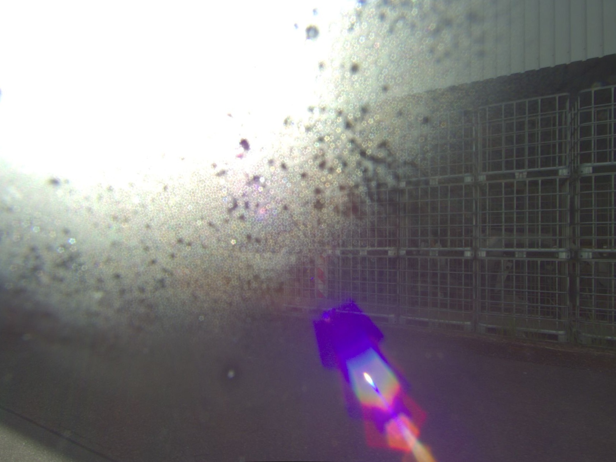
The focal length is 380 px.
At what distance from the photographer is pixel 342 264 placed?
23.4 ft

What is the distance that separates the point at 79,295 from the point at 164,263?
7.85ft

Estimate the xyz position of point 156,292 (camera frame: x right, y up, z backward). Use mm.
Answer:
(-4377, -1703, -10661)

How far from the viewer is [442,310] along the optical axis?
7.38 meters

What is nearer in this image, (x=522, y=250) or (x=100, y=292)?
(x=522, y=250)

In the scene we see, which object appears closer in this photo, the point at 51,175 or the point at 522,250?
the point at 522,250

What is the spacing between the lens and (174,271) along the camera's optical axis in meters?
10.5

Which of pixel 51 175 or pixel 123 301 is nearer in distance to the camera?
pixel 123 301

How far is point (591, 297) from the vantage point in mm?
6570

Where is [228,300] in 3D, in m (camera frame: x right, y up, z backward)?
(-1.96, -1.64, -9.15)

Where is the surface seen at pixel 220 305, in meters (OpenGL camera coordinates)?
(-1.96, -1.60, -8.32)

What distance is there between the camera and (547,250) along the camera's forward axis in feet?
18.5

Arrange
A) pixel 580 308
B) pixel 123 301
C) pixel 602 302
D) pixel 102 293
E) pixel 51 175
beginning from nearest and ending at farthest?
pixel 602 302 < pixel 580 308 < pixel 123 301 < pixel 102 293 < pixel 51 175

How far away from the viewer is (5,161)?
13.9 meters

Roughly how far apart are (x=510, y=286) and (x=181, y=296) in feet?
24.9

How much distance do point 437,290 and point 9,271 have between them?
16.0 meters

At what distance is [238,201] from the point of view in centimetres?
2579

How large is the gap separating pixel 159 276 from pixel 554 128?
9.93 meters

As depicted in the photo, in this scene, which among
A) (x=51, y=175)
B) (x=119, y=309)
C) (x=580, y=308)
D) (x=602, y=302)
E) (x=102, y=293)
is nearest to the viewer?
(x=602, y=302)

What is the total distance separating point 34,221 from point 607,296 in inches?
982

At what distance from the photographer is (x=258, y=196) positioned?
2386cm

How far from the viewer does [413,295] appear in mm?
7614

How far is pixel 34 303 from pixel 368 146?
8551 millimetres
